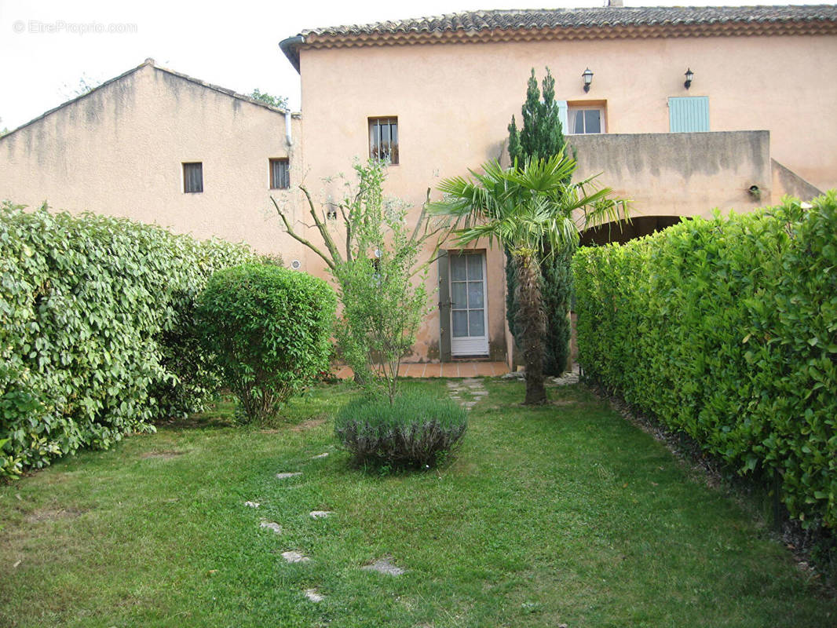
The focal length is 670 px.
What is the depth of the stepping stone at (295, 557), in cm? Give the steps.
Opposite edges: (282, 557), (308, 557)
Physical size ≈ 16.0 cm
Apparent size = 308 - 282 = 26 px
Distance from the camera = focal length · physical size / apparent size = 670 · 16.0 / 26 = 412.3 cm
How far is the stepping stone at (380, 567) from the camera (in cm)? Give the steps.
Opposite edges: (365, 565), (402, 573)
Physical size ≈ 22.4 cm
Apparent size = √((402 - 365)² + (573 - 565)²) = 38 px
Distance from the camera = focal length · physical size / apparent size = 670 · 22.4 / 38 = 394.9 cm
